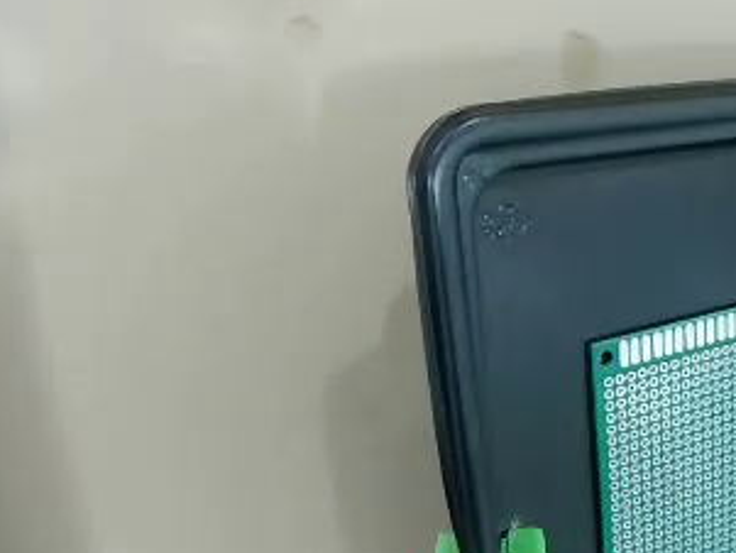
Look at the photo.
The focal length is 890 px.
**Using depth, how far is point (x=179, y=549) from point (x=390, y=270)?
A. 4.0 cm
B. 7.5 cm
C. 2.2 cm**
B. 7.5 cm

**Give me the depth of point (x=390, y=270).
A. 10.4 cm
B. 28.7 cm
C. 47.6 cm
D. 17.3 cm**
D. 17.3 cm

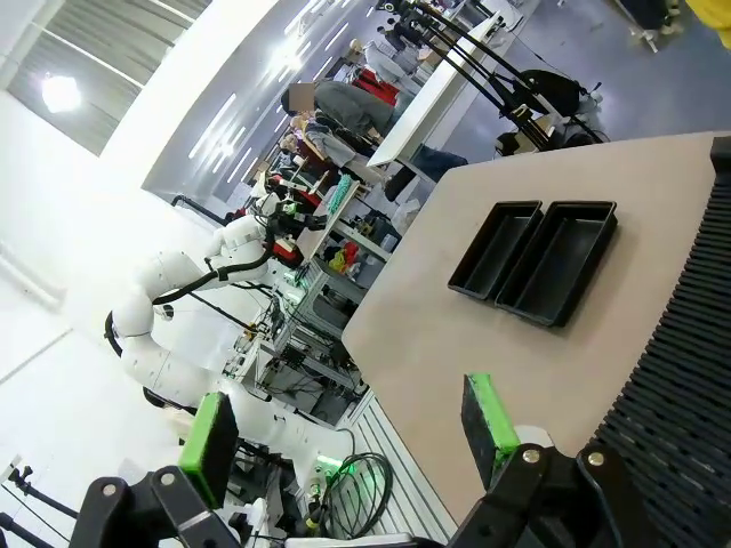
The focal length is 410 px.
**Using depth, how far is the bright ceiling lamp seen at (x=61, y=94) from point (x=395, y=481)?
A. 225.6 cm
B. 429.8 cm**
B. 429.8 cm

**Give me the depth of the bright ceiling lamp seen at (x=61, y=94).
A. 456.7 cm
B. 292.1 cm**
B. 292.1 cm

